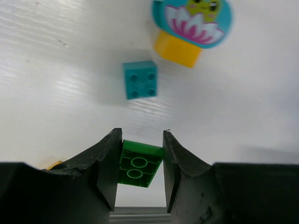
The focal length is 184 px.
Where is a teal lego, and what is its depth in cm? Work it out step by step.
Location: (140, 80)
Endpoints: (139, 61), (142, 97)
Apparent size = sqrt((142 - 139)^2 + (97 - 61)^2) = 36 px
Actual size: about 3.4 cm
Depth = focal length * actual size / apparent size = 184 * 3.4 / 36 = 17.4 cm
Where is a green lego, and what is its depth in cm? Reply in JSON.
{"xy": [139, 164], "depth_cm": 13.7}
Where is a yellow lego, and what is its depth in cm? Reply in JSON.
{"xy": [177, 46], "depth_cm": 15.2}
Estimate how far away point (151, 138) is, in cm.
24.2
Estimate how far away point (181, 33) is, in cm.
14.7
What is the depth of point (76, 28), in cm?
15.5
